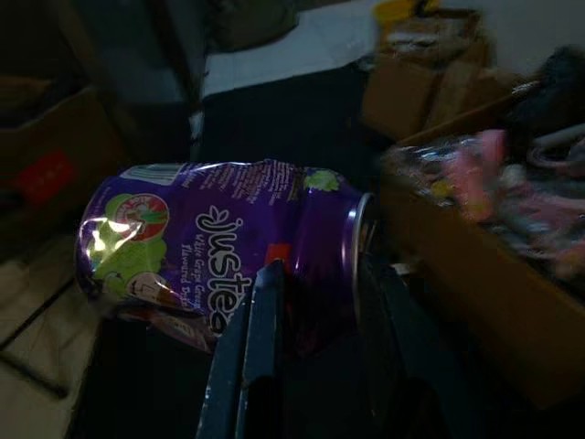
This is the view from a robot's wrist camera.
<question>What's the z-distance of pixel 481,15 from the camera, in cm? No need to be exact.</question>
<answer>approx. 109 cm</answer>
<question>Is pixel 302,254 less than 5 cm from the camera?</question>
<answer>nope</answer>
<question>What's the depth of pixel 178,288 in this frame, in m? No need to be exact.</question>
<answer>approx. 0.11 m</answer>
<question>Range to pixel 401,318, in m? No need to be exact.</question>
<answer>approx. 0.08 m</answer>
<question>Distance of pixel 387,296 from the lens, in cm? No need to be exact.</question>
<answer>approx. 8 cm</answer>
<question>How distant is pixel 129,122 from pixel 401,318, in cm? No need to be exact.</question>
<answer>approx. 109 cm</answer>
